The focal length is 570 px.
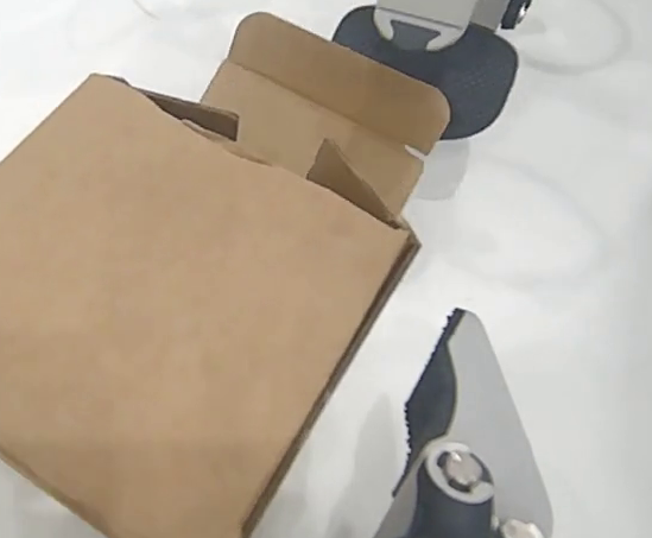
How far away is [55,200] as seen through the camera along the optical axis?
10.5cm

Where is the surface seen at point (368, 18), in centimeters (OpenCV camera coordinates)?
(1.4, -8.5, 20.7)

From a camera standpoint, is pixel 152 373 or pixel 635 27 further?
pixel 635 27

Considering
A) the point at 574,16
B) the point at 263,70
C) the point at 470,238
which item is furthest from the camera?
the point at 574,16

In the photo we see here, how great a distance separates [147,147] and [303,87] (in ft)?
0.276

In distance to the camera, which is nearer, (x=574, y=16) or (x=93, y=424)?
(x=93, y=424)

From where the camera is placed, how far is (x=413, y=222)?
0.232 meters

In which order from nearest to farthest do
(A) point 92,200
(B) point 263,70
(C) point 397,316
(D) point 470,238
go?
(A) point 92,200, (B) point 263,70, (C) point 397,316, (D) point 470,238

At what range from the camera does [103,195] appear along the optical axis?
0.108m

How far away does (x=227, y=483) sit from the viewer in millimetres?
93

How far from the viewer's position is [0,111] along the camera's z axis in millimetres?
212

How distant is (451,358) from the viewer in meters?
0.116

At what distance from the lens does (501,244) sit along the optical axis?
236mm

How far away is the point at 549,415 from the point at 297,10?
20.2 cm

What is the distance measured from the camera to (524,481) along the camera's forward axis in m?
0.098

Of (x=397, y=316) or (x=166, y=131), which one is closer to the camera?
(x=166, y=131)

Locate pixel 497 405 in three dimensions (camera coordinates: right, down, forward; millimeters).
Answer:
(29, 24, 109)

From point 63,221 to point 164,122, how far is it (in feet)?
0.107

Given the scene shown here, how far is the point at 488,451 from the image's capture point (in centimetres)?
10.0

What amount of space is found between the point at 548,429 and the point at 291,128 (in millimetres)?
126

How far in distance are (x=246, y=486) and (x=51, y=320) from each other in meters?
0.044

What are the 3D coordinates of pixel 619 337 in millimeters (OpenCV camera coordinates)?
(99, 24, 227)

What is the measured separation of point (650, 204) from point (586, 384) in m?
0.089
